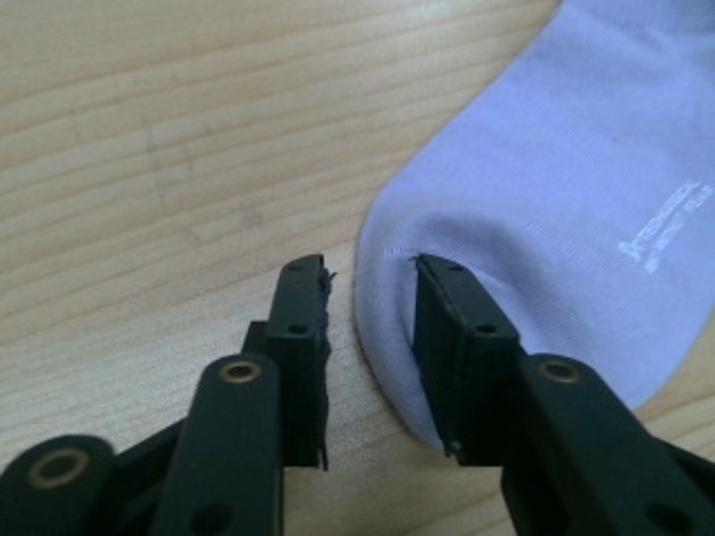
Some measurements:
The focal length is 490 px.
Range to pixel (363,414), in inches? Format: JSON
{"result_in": 4.3}
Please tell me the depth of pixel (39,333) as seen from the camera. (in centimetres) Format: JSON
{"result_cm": 10.5}
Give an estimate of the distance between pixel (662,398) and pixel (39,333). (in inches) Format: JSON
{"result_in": 5.5}
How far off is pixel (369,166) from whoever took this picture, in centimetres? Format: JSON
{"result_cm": 13.5}
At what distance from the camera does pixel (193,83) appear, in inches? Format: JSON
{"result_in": 5.5}
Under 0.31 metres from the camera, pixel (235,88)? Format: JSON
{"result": true}
